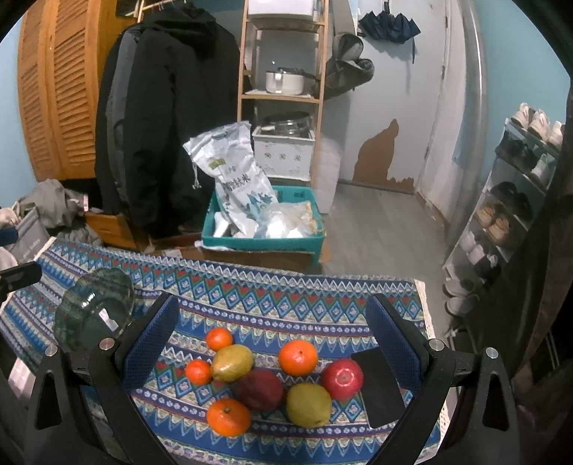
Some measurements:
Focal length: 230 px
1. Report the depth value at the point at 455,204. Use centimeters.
129.8 cm
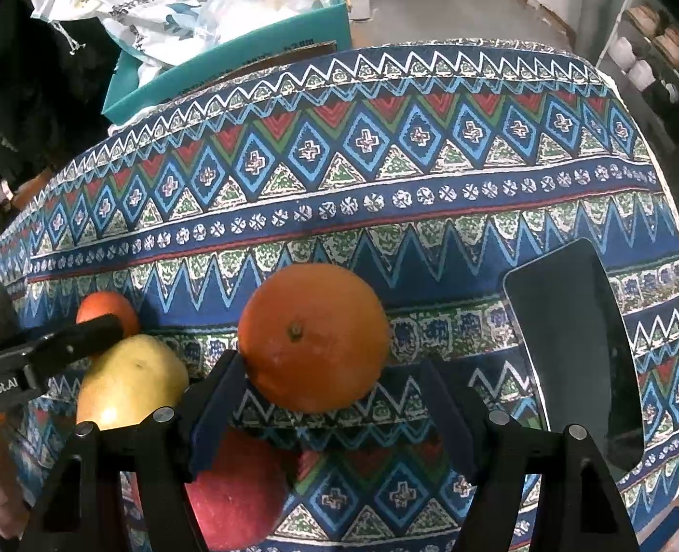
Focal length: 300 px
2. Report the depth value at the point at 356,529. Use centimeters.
11.6 cm
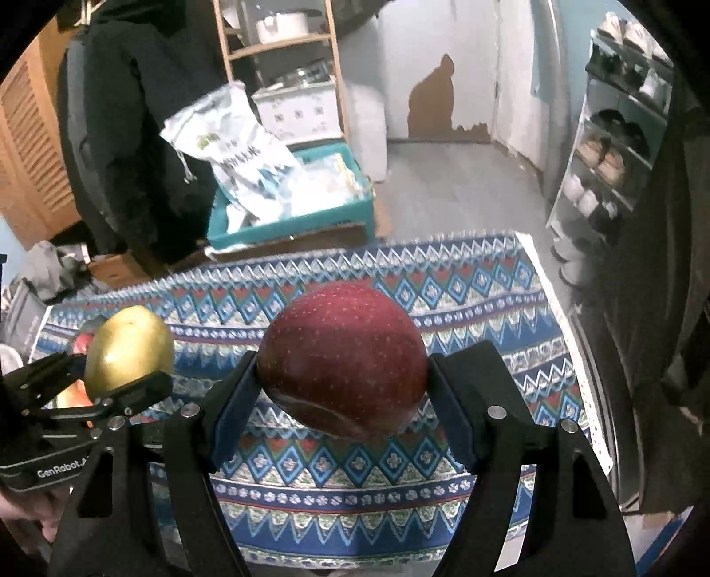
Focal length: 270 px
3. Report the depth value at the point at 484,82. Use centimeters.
110.8 cm
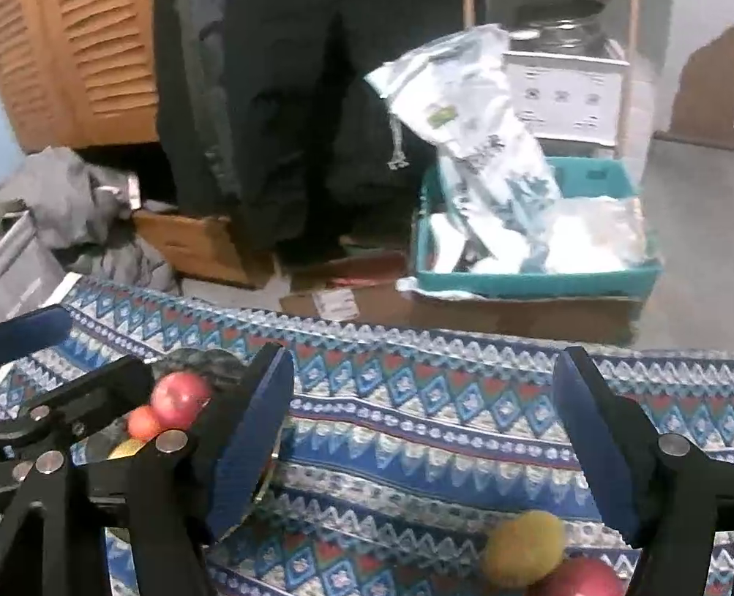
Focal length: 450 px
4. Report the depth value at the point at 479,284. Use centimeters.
58.5 cm
